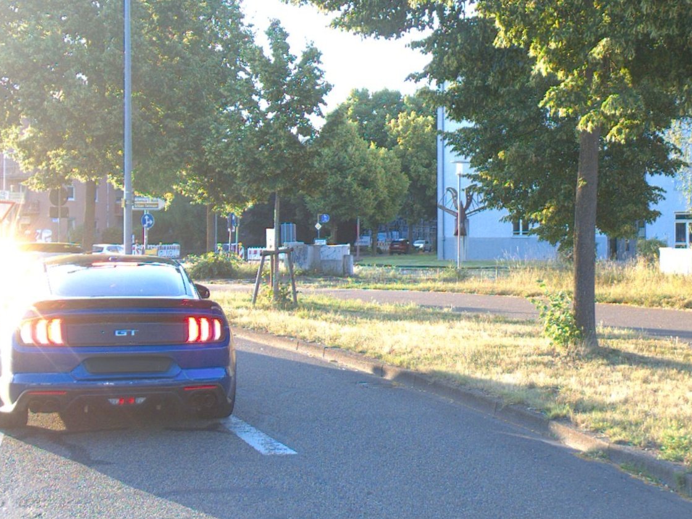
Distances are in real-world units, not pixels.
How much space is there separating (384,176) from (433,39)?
64822 mm

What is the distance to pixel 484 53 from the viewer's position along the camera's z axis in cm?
1312

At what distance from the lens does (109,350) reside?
747 cm

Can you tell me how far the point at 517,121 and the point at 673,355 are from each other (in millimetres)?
14642

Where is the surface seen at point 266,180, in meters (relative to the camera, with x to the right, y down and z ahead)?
(-1.62, -1.54, 20.63)

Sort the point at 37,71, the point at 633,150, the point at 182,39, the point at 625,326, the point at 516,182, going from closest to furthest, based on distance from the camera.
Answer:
1. the point at 625,326
2. the point at 633,150
3. the point at 37,71
4. the point at 516,182
5. the point at 182,39

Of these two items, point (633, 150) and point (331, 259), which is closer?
point (633, 150)

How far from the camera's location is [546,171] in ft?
85.8

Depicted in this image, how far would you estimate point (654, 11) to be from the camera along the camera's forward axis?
9.50 m

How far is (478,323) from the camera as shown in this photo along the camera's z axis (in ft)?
52.3

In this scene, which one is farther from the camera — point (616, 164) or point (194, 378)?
point (616, 164)

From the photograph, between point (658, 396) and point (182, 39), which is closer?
point (658, 396)

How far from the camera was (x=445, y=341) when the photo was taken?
41.5 feet

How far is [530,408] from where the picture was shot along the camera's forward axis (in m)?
8.53

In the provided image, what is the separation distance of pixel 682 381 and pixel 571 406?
1.97m

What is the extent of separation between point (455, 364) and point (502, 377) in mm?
995

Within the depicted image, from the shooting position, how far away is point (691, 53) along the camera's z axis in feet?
36.2

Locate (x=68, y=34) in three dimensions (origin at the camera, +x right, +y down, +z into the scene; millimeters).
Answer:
(-7208, -5595, 26569)

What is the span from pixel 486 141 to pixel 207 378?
60.5 feet

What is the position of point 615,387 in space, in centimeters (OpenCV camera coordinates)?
(244, 111, 890)

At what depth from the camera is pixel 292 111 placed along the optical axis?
66.4ft

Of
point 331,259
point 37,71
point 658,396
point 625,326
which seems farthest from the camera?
point 331,259

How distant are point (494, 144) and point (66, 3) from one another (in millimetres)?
11850
